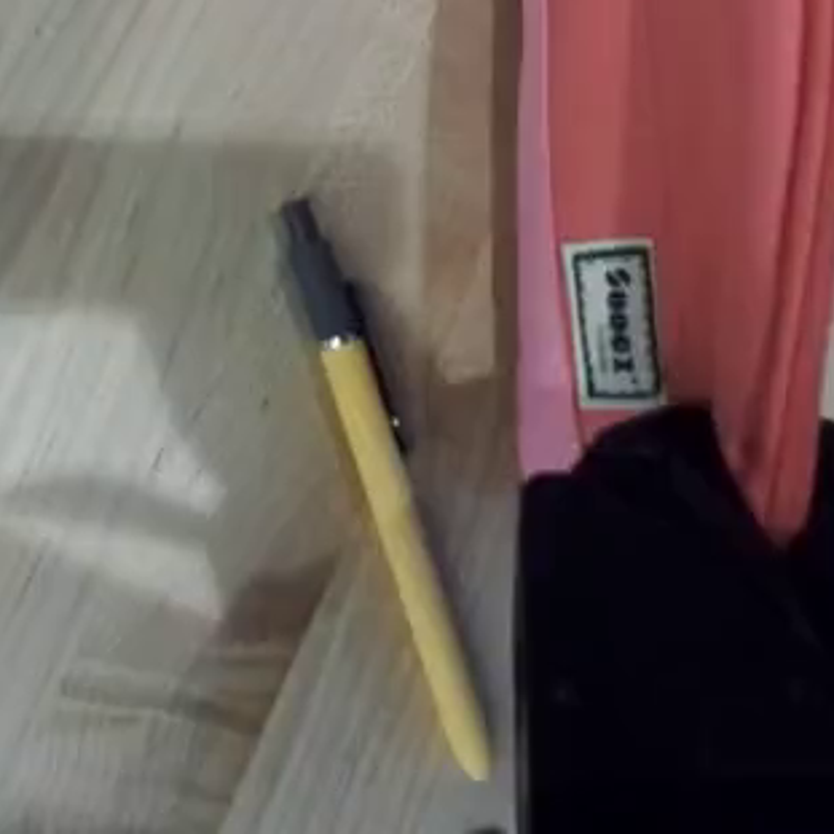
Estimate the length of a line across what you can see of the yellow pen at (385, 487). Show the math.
True size: about 14.7 cm
Edge pixels: (297, 199), (474, 778)
Apparent size = sqrt((474 - 297)^2 + (778 - 199)^2) = 605 px
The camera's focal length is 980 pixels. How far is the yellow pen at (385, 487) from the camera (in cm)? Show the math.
Distance from the camera = focal length * true size / apparent size = 980 * 14.7 / 605 = 23.8 cm
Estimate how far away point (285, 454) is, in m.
0.23
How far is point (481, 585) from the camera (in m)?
0.25
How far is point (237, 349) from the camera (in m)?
0.22
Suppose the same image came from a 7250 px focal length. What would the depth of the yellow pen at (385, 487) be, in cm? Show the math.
Distance from the camera = focal length * true size / apparent size = 7250 * 14.7 / 605 = 176.2 cm
